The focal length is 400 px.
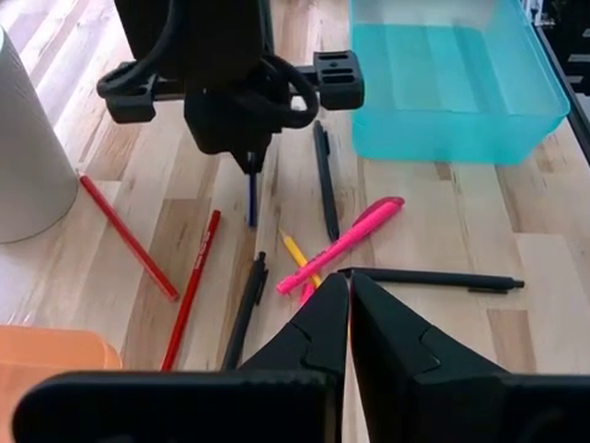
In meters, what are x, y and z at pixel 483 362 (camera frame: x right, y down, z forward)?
(0.029, 0.022, 0.060)

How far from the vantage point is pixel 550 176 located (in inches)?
14.35

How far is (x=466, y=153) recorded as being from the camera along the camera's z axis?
362 millimetres

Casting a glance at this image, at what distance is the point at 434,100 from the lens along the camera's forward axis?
43.0cm

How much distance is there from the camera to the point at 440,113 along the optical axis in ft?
1.052

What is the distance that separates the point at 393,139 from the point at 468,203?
0.089m

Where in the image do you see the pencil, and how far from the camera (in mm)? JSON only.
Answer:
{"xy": [250, 202], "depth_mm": 352}

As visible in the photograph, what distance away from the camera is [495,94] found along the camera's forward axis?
433 millimetres

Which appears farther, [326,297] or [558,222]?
[558,222]

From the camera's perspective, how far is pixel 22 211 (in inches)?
12.71

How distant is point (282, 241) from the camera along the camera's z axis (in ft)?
1.104

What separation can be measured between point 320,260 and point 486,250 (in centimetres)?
14.1

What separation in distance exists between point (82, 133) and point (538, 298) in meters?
0.448

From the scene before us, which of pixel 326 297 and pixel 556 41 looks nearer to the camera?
pixel 326 297

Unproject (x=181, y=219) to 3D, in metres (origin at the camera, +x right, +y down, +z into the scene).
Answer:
(-0.098, -0.002, 0.352)

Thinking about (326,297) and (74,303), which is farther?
(74,303)

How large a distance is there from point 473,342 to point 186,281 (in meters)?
0.224

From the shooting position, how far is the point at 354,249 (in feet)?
1.083
